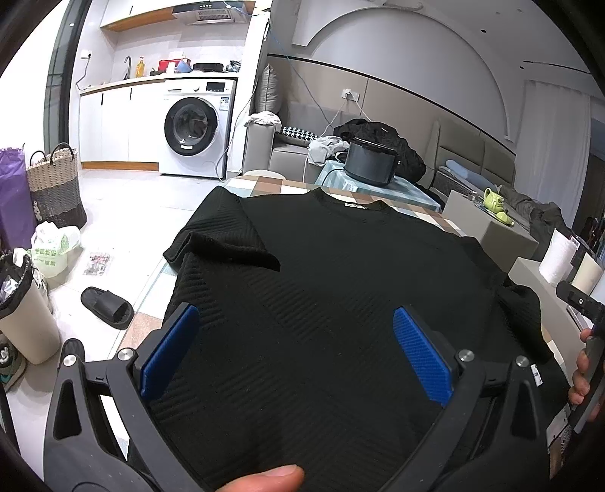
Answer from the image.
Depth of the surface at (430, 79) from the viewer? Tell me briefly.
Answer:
2.22 meters or so.
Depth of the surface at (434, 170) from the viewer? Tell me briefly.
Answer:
2.58 meters or so.
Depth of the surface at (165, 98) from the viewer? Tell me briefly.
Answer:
1.64 meters or so.
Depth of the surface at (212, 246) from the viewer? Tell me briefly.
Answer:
0.26 meters or so.
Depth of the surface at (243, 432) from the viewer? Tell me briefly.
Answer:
0.13 meters or so.
